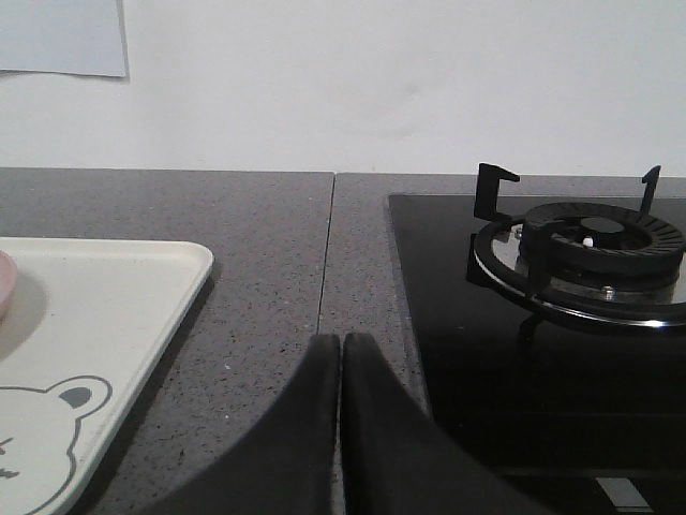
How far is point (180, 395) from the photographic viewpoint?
0.279 meters

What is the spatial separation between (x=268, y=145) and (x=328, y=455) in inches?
24.39

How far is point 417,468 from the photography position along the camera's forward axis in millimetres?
68

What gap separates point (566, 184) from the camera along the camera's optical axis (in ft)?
2.153

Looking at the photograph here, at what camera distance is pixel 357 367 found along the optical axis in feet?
0.321

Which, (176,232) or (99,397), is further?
(176,232)

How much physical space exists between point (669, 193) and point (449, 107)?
27.3 cm

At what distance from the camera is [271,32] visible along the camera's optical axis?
613 mm

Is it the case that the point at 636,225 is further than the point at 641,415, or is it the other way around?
the point at 636,225

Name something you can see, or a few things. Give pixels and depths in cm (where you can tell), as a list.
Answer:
- metal gas burner (590, 253): 36.7 cm
- glossy black hob (504, 342)

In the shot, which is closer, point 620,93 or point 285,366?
point 285,366

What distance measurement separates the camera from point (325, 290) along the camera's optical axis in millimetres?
390

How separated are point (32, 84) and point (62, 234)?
259 mm

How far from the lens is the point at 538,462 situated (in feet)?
0.762

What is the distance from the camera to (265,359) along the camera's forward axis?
310mm

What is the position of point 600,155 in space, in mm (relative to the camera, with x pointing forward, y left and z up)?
(679, -323, 111)

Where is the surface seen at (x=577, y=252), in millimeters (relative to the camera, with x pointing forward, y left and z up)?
(371, -161, -7)

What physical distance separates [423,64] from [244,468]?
621mm
